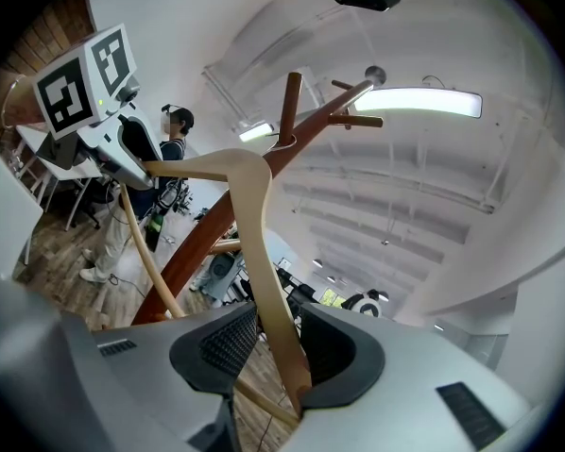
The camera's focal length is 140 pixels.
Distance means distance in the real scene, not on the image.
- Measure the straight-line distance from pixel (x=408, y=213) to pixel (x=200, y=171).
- 3.60m
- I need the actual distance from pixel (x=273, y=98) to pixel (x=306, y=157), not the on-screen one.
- 1.67m
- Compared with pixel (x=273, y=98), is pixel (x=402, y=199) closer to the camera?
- no
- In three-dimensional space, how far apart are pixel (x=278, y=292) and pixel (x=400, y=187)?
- 2.82m
